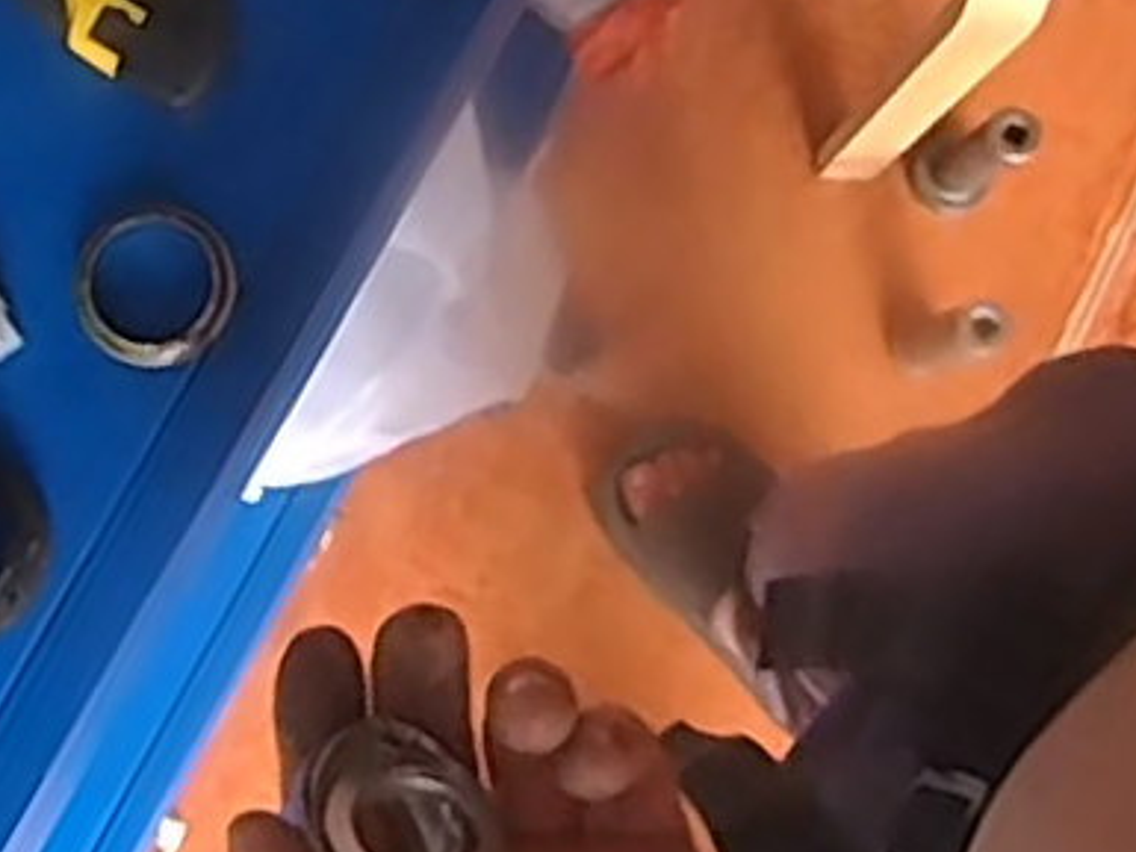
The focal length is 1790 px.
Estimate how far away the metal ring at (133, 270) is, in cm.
42.3
